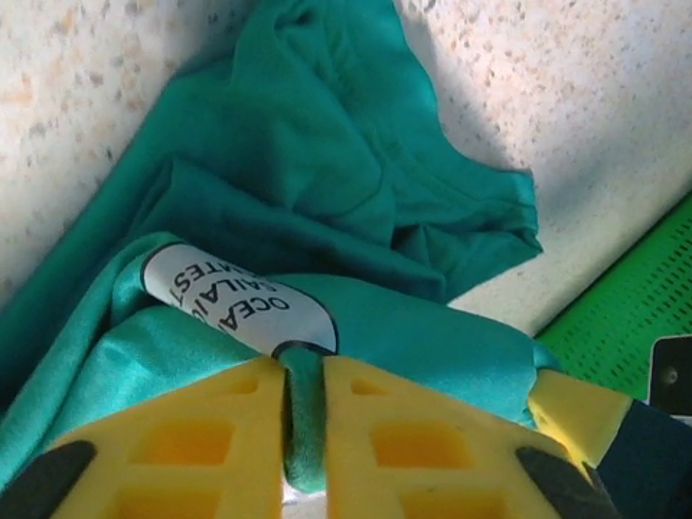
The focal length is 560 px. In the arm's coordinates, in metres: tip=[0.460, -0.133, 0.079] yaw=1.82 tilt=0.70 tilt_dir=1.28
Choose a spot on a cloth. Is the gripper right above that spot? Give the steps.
Cloth: pixel (294, 157)
Going straight down, the gripper lands at: (237, 294)
Offset right in the image ≈ 0.034 m
Offset up in the image ≈ -0.009 m (as if seen from straight overhead; perspective puts the point's pixel above the landing spot)
Image right, in the arm's axes = (cos(yaw), sin(yaw)) = (cos(1.82), sin(1.82)) = (-0.247, 0.969)
Image up, in the arm's axes = (-sin(yaw), cos(yaw)) = (-0.969, -0.247)
Move = offset right × image right + offset up × image up = 0.034 × (-0.247, 0.969) + (-0.009) × (-0.969, -0.247) = (0.000, 0.035) m
Target = tip + move = (0.460, -0.133) + (0.000, 0.035) = (0.460, -0.098) m
Length of the move = √(0.000² + 0.035²) = 0.035 m
Lined up (within 0.02 m)? 0.035 ≥ 0.02, so no
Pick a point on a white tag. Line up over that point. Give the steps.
White tag: pixel (263, 313)
Going straight down, the gripper lands at: (237, 294)
Offset right in the image ≈ 0.000 m
Offset up in the image ≈ 0.005 m (as if seen from straight overhead; perspective puts the point's pixel below the landing spot)
Image right, in the arm's axes = (cos(yaw), sin(yaw)) = (cos(1.82), sin(1.82)) = (-0.247, 0.969)
Image up, in the arm's axes = (-sin(yaw), cos(yaw)) = (-0.969, -0.247)
Move = offset right × image right + offset up × image up = 0.000 × (-0.247, 0.969) + 0.005 × (-0.969, -0.247) = (-0.005, -0.001) m
Target = tip + move = (0.460, -0.133) + (-0.005, -0.001) = (0.455, -0.134) m
Length of the move = √((-0.005)² + (-0.001)²) = 0.005 m
Already lined up (within 0.02 m)? 0.005 < 0.02, so yes
